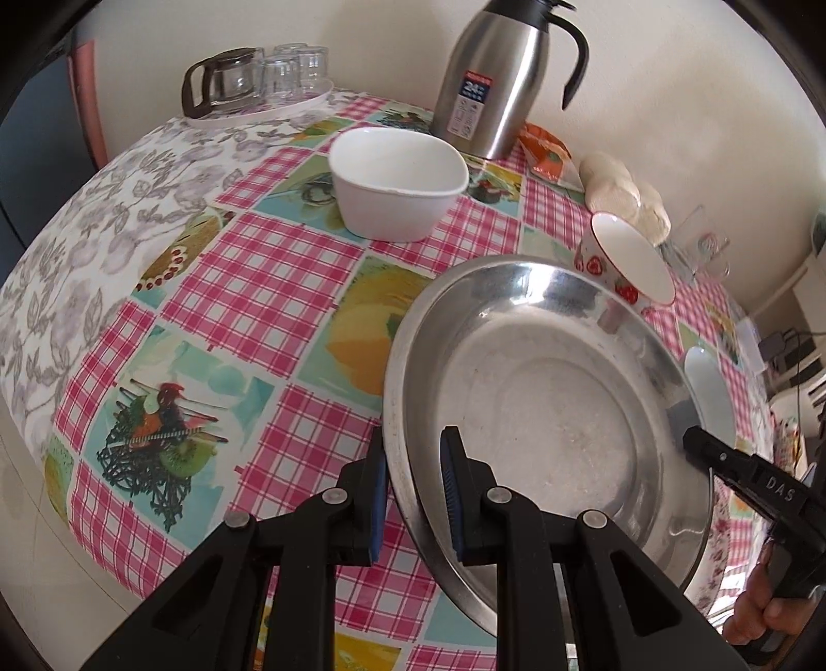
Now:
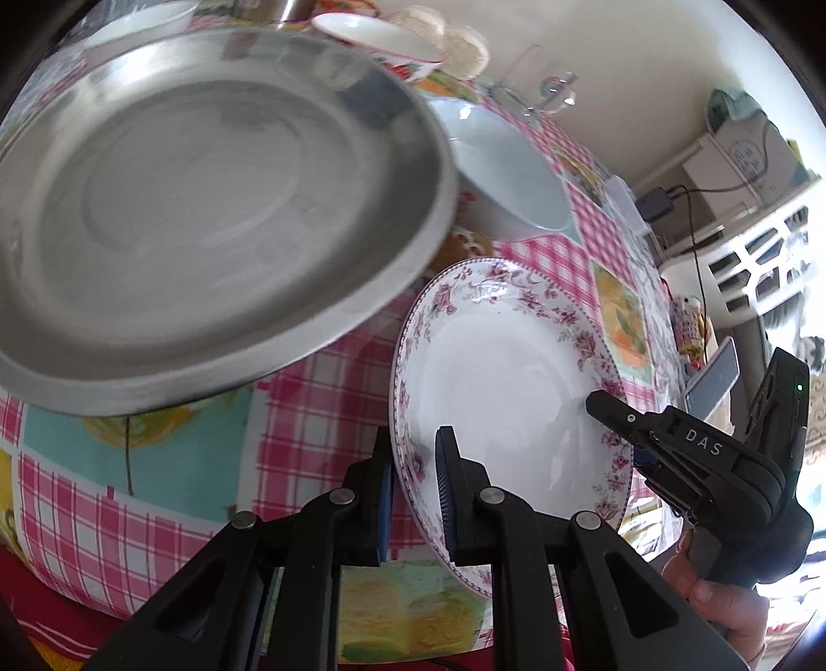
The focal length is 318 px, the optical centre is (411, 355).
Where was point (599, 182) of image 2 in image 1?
[734, 329]
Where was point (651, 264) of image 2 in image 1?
[764, 400]
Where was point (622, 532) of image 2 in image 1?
[713, 624]
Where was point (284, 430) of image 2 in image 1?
hidden
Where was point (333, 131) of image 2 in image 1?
[640, 405]
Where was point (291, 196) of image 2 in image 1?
[631, 474]
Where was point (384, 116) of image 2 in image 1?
[667, 394]
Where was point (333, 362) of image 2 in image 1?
hidden
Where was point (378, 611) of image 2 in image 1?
out of view
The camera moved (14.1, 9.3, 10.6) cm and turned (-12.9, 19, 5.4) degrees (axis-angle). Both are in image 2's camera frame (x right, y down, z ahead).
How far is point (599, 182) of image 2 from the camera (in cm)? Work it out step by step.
In image 1: (734, 329)
Lens distortion: too large to triangulate
Depth by eye ≈ 41.2 cm
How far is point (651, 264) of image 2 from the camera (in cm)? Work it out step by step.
In image 1: (764, 400)
Lens distortion: too large to triangulate
Depth by eye ≈ 42.2 cm
